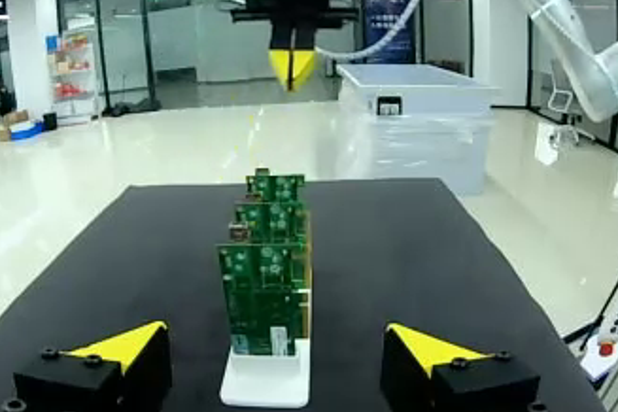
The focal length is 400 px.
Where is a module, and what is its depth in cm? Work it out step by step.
Position in the image: (265, 259)
Edges: (220, 261), (309, 261)
Size in the image = 309 − 220 = 89 px
True size ≈ 6.9 cm
Distance from the camera = focal length × true size ÷ size in the image = 400 × 6.9 ÷ 89 = 31.0 cm
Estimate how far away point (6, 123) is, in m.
4.97
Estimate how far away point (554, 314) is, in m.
1.41
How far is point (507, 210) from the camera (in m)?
2.42
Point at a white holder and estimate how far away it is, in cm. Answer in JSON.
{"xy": [259, 382], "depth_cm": 33.5}
